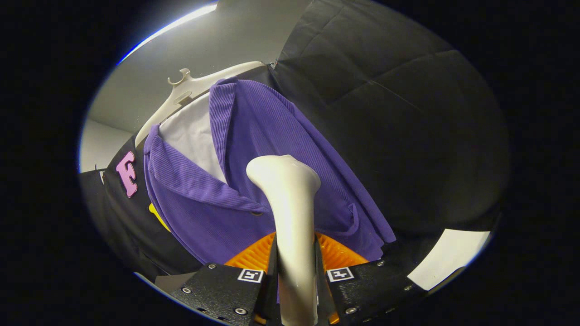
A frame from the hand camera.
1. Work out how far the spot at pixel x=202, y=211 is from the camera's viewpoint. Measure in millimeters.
202 millimeters
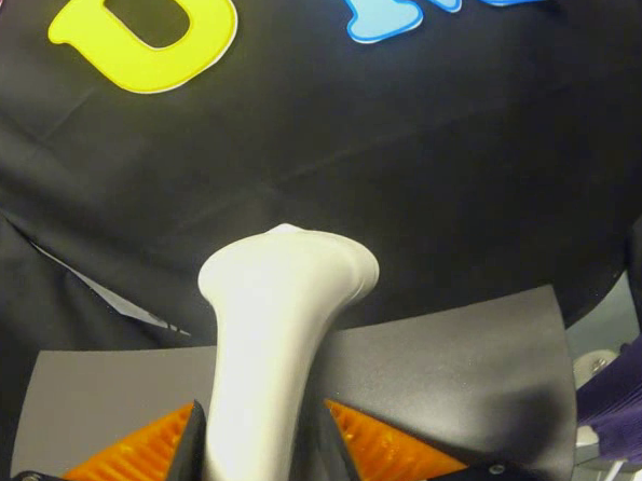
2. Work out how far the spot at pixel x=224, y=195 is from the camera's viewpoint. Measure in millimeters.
608 millimeters
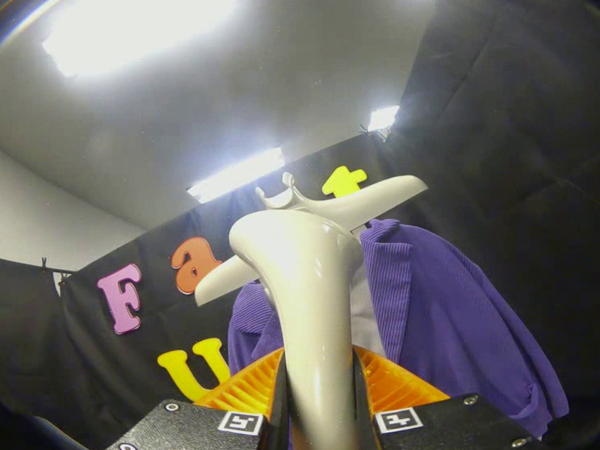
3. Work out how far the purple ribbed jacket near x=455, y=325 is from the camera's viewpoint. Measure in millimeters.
244 millimeters
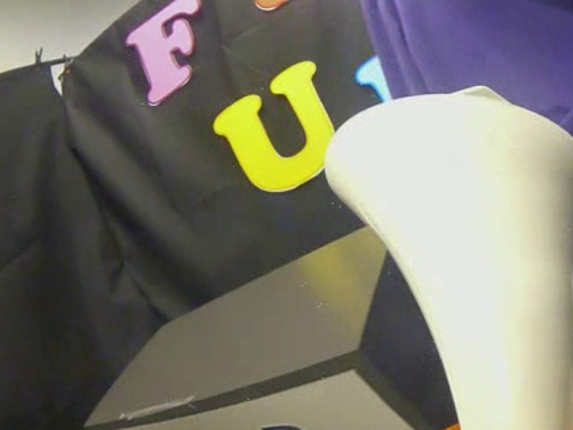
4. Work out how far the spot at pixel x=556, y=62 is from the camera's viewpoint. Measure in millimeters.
346 millimeters
